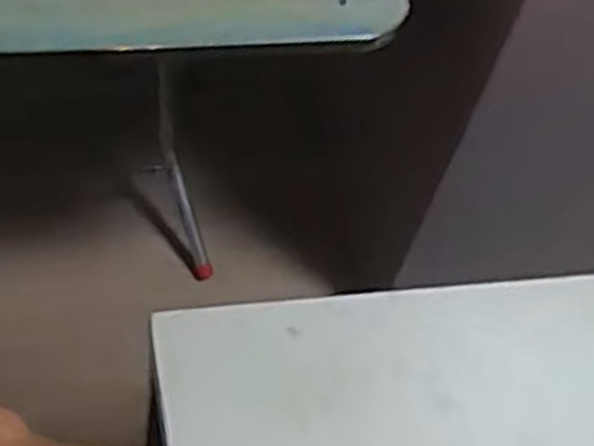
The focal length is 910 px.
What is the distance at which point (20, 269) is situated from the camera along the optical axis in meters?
1.106

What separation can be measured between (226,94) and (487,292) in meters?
0.503

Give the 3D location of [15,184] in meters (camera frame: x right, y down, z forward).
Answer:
(-0.353, -0.049, 1.117)

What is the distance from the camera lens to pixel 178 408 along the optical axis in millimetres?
607

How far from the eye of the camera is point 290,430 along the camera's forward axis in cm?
62.1

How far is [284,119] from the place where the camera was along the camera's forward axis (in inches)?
42.95

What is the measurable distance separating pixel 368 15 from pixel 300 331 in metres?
0.264

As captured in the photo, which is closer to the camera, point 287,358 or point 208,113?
point 287,358

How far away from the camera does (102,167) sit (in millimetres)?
1137

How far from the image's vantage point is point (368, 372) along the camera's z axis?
0.643m

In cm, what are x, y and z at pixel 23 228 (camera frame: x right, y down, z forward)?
(-34.3, 0.6, 111.7)

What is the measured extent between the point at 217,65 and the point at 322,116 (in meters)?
0.136

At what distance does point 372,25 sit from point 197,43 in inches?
5.49

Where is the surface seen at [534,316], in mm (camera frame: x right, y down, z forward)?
(165, 66, 678)

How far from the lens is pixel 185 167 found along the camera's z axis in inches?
45.36

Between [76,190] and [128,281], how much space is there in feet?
0.436

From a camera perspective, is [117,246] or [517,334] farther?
[117,246]

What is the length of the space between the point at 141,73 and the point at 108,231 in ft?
0.668

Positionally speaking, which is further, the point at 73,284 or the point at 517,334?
the point at 73,284

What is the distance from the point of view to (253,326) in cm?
63.5

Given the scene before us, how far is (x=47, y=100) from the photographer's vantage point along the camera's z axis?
1.106 m
